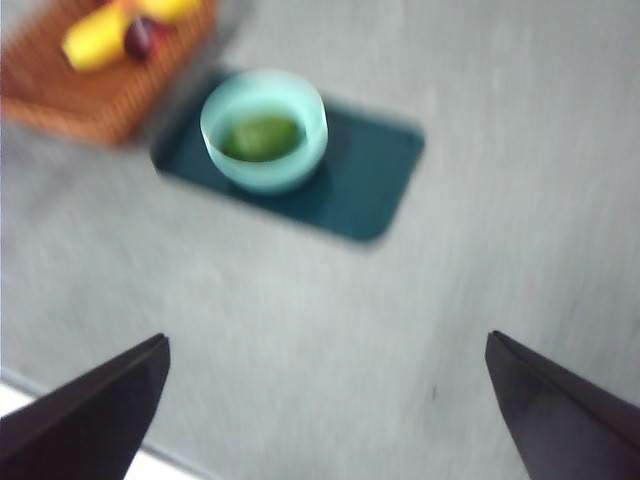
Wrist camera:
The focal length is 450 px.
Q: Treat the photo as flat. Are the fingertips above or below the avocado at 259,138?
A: below
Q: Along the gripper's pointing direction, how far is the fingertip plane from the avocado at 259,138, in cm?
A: 33.5 centimetres
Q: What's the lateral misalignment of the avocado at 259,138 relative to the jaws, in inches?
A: left by 2.6 inches
